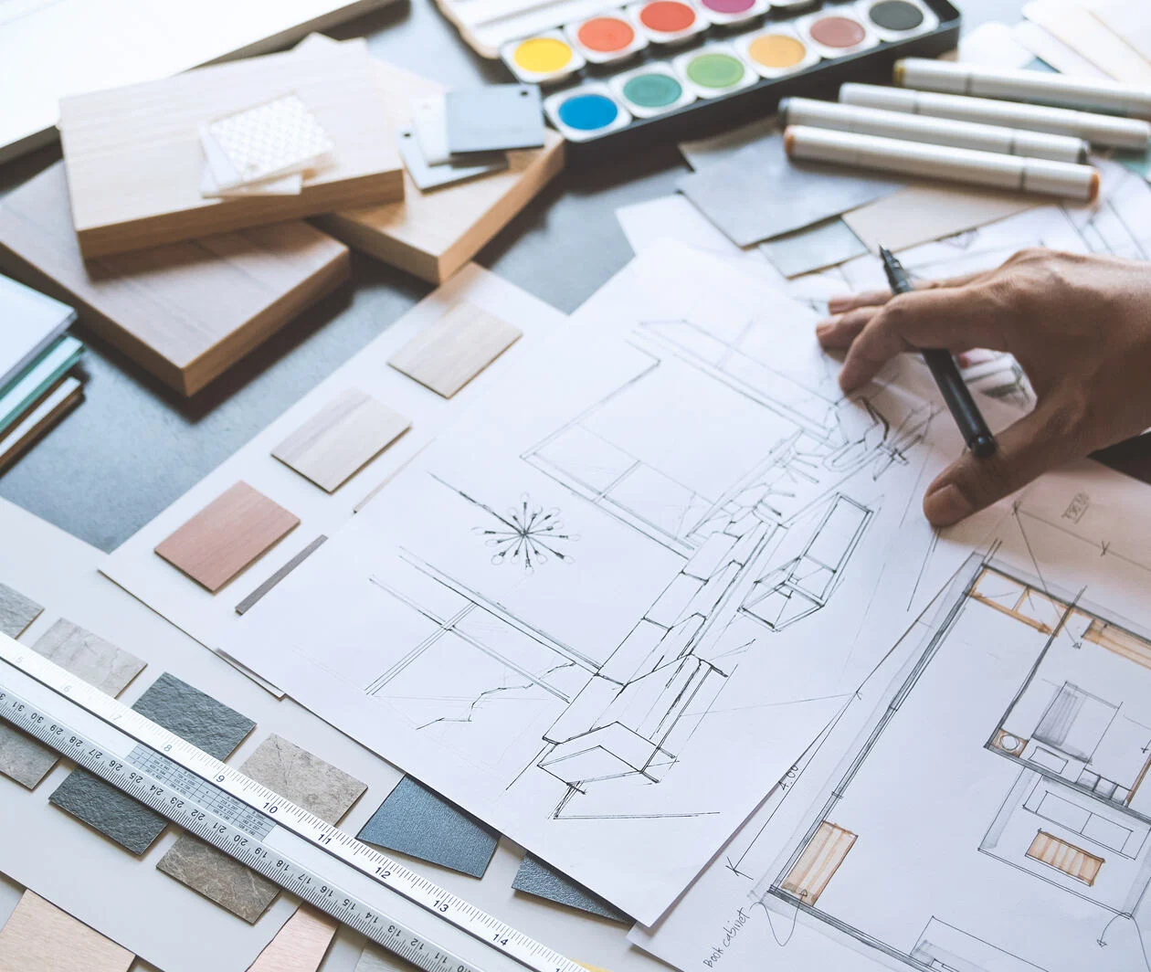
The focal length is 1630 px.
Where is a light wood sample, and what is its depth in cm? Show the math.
Position in the image: (168, 155)
Edge pixels: (69, 179), (380, 114)
Size in the image = sqrt((380 - 69)^2 + (179 - 114)^2) = 318 px
Actual size ≈ 16.0 cm
Depth = focal length * actual size / size in the image = 1630 * 16.0 / 318 = 82.0 cm
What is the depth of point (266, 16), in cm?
92.0
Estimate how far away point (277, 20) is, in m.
0.918
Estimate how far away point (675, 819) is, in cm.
65.7
